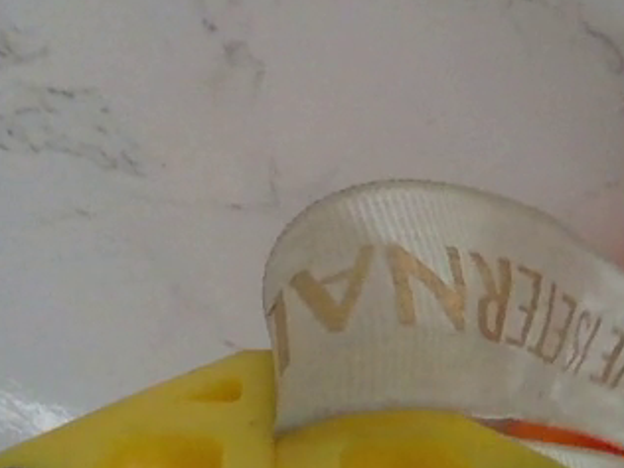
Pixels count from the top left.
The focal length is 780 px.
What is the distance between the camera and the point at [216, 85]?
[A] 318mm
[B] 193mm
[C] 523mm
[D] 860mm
B
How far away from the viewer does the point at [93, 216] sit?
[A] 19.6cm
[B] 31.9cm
A
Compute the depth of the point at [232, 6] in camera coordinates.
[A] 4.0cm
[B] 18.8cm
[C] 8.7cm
B
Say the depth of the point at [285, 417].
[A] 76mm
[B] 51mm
A
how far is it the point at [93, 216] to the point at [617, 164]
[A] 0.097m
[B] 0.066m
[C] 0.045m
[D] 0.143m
D
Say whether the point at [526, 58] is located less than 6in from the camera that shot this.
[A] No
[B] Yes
A
